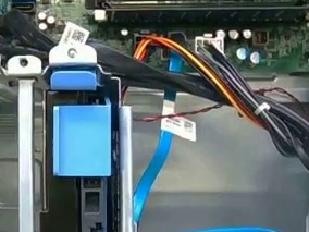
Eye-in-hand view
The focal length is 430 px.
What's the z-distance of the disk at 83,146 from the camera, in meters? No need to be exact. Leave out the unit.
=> 0.15
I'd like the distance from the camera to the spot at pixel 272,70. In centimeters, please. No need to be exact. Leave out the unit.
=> 32
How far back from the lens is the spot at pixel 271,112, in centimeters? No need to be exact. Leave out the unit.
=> 26
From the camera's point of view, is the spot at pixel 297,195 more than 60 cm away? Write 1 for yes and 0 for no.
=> 0
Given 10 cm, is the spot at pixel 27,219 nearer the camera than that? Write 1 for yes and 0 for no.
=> 0
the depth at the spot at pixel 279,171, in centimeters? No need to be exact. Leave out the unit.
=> 33
